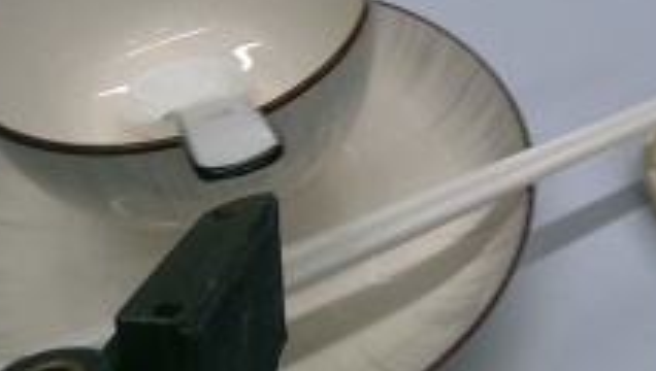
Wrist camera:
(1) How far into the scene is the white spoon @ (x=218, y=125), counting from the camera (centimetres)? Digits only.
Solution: 14
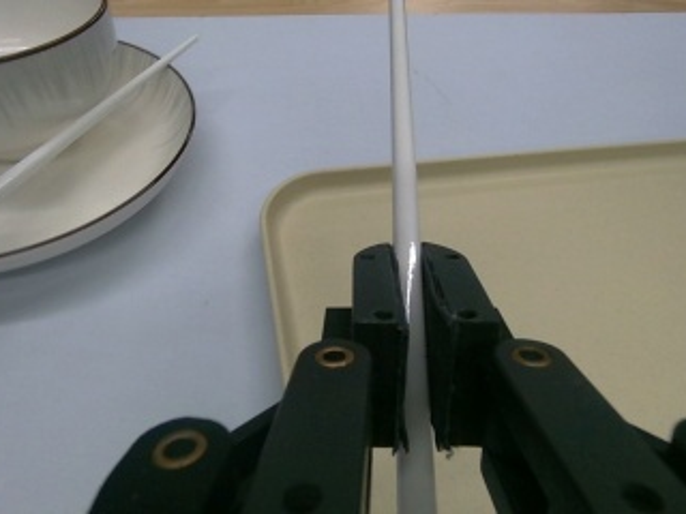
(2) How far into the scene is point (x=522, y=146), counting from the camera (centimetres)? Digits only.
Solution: 29
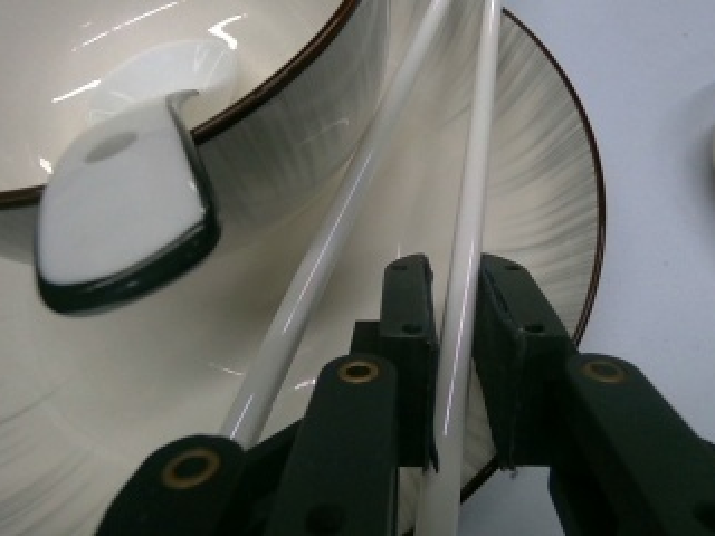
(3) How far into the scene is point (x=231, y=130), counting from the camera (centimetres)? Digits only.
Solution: 7
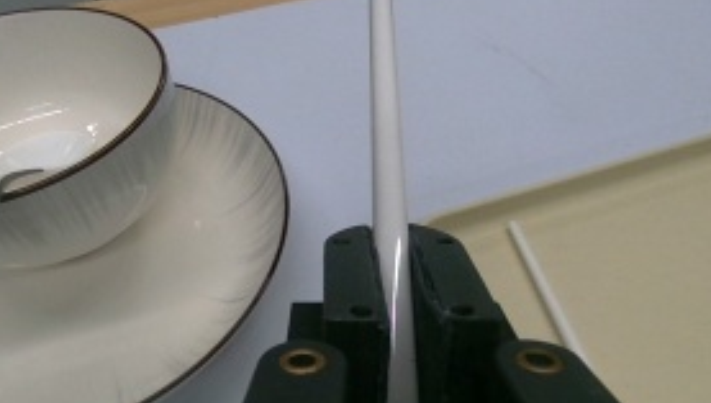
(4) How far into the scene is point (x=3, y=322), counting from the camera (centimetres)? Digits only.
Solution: 21
